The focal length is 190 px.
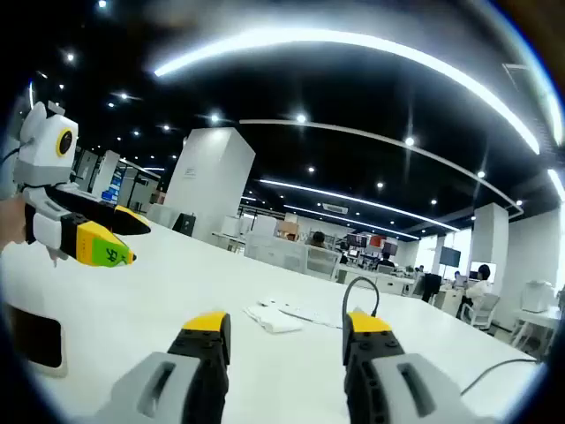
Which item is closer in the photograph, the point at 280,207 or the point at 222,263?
the point at 222,263

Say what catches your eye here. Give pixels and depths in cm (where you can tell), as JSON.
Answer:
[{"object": "tissue", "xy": [274, 318], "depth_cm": 29.6}, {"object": "cable", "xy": [359, 278]}]

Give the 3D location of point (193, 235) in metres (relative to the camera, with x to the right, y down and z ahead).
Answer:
(-1.344, 0.171, 2.510)

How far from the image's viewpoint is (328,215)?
510.3 centimetres

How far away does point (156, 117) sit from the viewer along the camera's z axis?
283.4cm

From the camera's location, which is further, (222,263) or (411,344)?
(222,263)

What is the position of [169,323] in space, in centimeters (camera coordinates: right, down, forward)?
(-15.1, 13.1, 18.4)

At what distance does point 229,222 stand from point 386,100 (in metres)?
2.698

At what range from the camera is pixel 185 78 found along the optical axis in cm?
189.3

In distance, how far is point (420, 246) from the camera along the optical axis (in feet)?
16.341

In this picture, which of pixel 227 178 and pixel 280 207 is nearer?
pixel 227 178

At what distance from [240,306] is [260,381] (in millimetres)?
201

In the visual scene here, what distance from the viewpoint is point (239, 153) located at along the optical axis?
2965 millimetres

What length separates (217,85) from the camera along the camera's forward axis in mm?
2117

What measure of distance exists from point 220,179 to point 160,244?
7.472 feet

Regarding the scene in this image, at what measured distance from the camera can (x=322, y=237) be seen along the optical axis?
119.85 inches

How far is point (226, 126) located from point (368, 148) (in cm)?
256.9

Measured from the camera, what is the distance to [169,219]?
1299 millimetres
